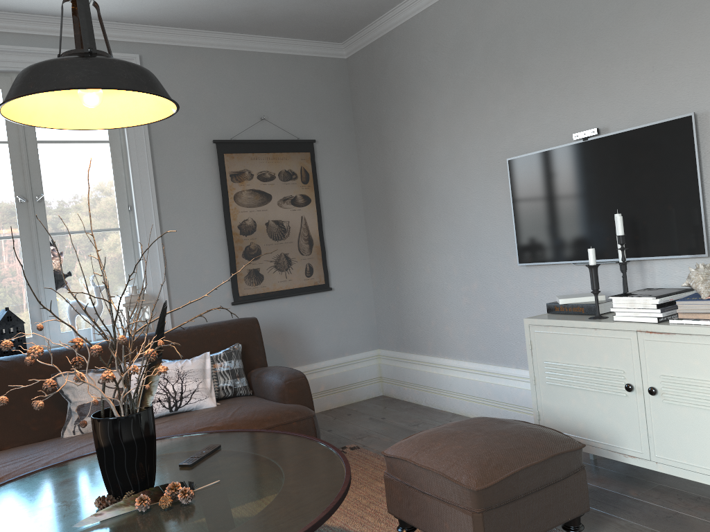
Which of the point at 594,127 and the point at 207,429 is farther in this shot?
the point at 594,127

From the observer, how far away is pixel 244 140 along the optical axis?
14.1 feet

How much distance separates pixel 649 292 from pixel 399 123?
7.65 ft

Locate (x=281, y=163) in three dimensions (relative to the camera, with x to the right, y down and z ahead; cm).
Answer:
(-53, -71, 444)

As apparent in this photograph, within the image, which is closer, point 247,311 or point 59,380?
point 59,380

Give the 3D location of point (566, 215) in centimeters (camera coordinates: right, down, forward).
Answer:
(109, -24, 317)

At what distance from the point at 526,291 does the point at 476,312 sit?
45cm

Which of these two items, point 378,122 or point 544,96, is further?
point 378,122

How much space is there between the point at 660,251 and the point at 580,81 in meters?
0.94

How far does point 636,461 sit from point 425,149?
238cm

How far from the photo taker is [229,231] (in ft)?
13.8

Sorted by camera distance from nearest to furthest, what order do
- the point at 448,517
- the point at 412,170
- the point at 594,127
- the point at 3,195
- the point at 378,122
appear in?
the point at 448,517 → the point at 594,127 → the point at 3,195 → the point at 412,170 → the point at 378,122

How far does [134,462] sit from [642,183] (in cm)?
238

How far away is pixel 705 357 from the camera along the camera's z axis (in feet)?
7.05

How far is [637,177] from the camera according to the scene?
2810mm

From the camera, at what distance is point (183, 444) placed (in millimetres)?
2382

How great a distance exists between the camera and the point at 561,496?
6.88ft

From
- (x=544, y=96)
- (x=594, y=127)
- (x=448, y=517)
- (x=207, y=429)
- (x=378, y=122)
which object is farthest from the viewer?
(x=378, y=122)

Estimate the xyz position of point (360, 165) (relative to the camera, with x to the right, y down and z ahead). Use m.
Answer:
(0.04, -0.76, 4.81)

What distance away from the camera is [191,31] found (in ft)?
13.5

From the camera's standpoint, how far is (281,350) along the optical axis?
14.5ft

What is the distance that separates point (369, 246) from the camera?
4.83 meters

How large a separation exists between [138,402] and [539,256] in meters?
2.26
